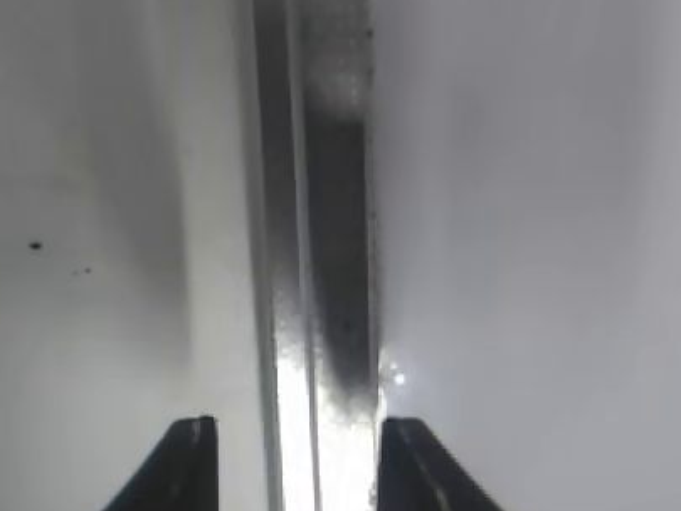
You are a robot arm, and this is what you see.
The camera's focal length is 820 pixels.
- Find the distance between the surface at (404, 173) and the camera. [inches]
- 5.2in
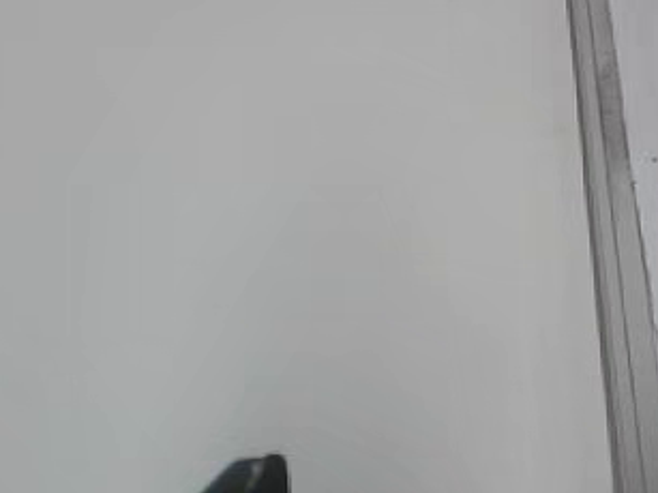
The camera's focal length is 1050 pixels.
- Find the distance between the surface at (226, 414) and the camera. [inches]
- 16.3in
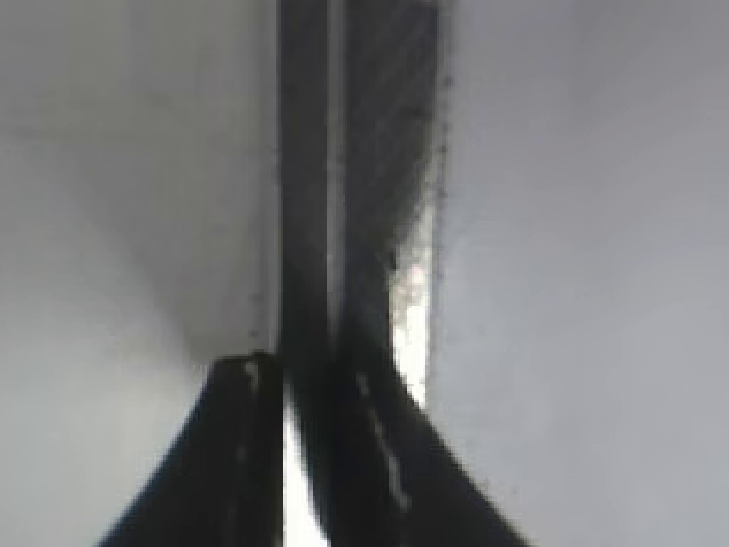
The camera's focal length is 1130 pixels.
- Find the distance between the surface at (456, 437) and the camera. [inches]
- 5.3in
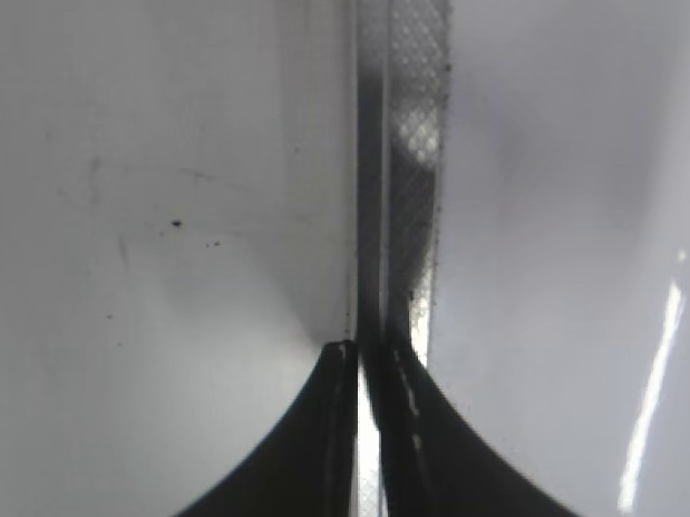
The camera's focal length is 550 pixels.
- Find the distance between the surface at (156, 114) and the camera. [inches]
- 4.0in
